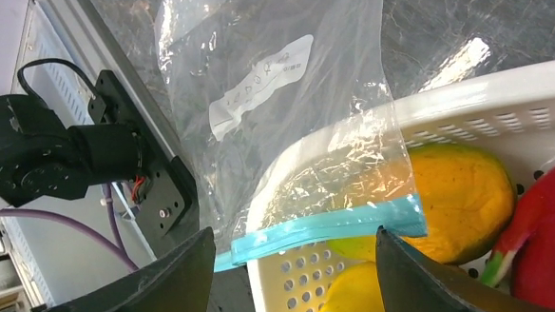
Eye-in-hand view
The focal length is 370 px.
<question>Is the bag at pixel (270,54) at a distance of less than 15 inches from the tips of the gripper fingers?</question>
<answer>yep</answer>
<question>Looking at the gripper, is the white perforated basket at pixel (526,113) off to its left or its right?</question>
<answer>For the white perforated basket at pixel (526,113), it's right.</answer>
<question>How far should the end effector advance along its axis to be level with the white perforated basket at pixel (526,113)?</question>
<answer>Something like 3 centimetres.</answer>
